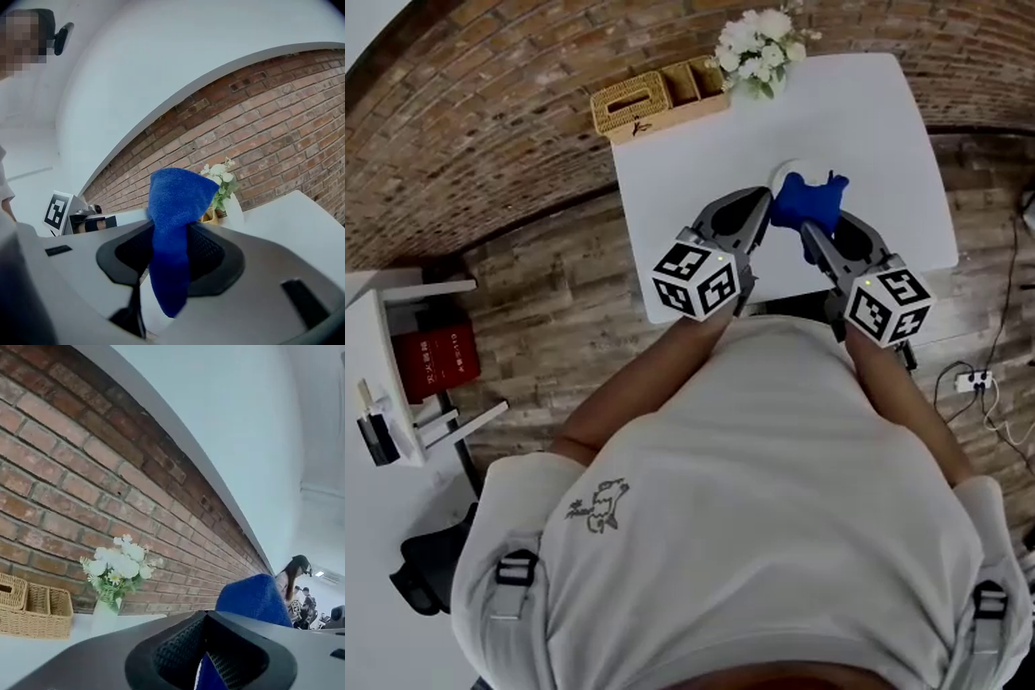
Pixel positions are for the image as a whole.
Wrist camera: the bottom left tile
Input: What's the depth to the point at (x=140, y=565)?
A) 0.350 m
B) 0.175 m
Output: A
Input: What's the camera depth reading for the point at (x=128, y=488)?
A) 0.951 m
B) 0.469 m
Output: B
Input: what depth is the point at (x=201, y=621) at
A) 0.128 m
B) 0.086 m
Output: B
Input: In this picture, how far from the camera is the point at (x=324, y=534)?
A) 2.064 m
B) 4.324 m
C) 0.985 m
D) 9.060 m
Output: A
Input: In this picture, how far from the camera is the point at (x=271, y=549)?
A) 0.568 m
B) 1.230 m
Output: B
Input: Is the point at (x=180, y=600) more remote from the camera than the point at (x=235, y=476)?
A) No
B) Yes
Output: B
